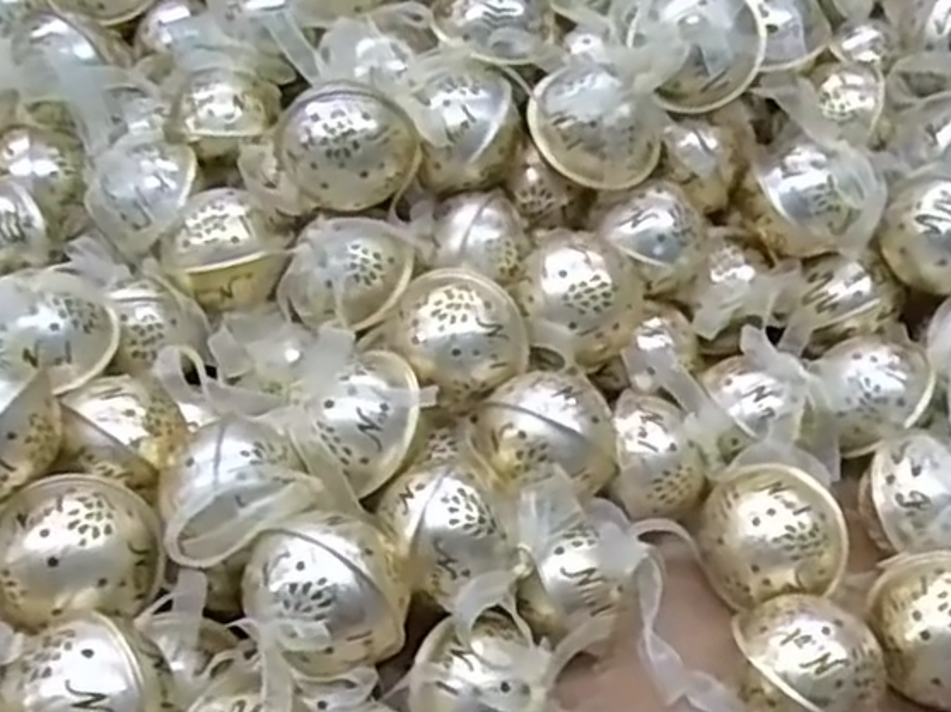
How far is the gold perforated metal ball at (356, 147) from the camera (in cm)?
48.5
